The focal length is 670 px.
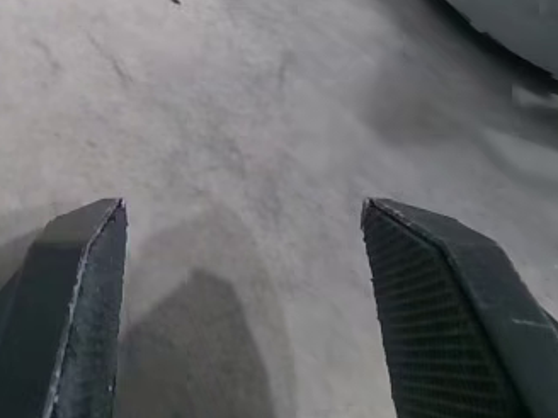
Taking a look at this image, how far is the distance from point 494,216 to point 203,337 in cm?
9.9

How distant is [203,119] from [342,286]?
44 millimetres

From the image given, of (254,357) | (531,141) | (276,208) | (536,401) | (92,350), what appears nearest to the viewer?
(536,401)

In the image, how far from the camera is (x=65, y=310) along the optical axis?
0.08 m

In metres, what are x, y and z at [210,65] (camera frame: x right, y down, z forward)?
(-0.016, -0.034, 0.153)

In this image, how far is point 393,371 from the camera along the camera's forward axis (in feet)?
0.35

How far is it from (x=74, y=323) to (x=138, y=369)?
0.02 m

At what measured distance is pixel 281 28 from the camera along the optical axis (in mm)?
184

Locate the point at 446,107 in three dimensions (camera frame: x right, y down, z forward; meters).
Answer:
(0.048, -0.030, 0.203)

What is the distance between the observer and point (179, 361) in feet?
0.32

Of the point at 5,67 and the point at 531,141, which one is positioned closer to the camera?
the point at 5,67

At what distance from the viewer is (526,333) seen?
0.07 meters

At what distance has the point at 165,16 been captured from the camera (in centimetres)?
15.8

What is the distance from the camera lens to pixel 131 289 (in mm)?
102

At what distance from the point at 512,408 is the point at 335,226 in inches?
2.98

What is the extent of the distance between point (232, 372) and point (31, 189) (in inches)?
1.69

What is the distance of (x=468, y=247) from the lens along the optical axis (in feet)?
0.28

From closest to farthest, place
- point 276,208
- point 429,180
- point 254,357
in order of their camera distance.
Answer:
point 254,357
point 276,208
point 429,180

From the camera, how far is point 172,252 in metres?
0.11

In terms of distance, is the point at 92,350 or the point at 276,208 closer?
the point at 92,350

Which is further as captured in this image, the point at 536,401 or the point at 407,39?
the point at 407,39

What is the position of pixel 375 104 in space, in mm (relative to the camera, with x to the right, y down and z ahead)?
(25, -28, 182)

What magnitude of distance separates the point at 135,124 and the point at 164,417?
0.192 feet
